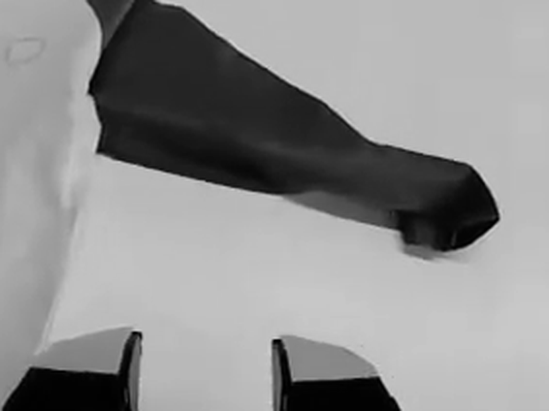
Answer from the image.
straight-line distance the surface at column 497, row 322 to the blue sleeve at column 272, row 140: 17.2 centimetres
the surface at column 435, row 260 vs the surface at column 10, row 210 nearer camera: The surface at column 10, row 210
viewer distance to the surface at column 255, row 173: 22.1 centimetres
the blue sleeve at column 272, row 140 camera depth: 22.3 centimetres
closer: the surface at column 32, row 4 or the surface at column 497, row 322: The surface at column 497, row 322
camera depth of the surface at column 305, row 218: 21.9 centimetres
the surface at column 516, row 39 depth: 36.3 centimetres
